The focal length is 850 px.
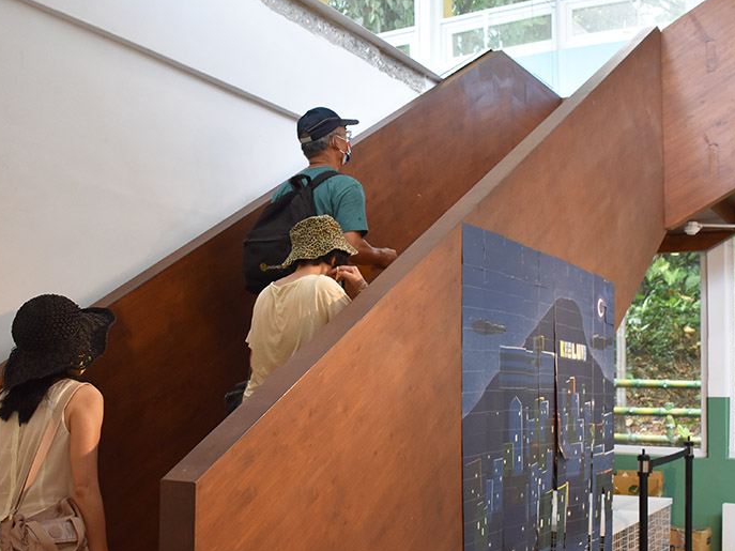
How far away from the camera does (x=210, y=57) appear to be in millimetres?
4022

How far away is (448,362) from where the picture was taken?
2.62m

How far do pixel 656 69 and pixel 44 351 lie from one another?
422 cm

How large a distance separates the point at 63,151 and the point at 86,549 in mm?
1741

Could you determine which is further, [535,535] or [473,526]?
[535,535]

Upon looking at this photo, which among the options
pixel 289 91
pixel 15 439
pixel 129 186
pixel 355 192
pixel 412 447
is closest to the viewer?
pixel 15 439

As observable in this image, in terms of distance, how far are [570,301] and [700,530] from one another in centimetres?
421

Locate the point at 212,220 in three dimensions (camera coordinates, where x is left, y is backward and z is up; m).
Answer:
(0.72, -3.93, 0.25)

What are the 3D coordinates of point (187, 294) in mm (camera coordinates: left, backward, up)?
(665, -3130, -71)

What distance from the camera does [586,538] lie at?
384 centimetres

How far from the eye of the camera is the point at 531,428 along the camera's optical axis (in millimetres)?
3218

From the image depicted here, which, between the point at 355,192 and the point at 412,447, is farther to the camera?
the point at 355,192

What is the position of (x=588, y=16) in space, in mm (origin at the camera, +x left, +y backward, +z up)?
(-1850, -7330, 2166)

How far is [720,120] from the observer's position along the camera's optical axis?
5008 millimetres

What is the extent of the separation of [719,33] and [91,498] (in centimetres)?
450

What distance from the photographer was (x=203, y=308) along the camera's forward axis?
3.19 metres

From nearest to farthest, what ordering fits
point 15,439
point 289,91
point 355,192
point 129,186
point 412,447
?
point 15,439 → point 412,447 → point 355,192 → point 129,186 → point 289,91

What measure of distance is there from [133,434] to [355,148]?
1.76 meters

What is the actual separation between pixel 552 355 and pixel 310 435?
1.74 meters

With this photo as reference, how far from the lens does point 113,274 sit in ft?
11.1

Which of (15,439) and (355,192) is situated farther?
(355,192)

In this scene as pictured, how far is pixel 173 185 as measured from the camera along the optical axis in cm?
372

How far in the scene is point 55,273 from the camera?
10.2 feet
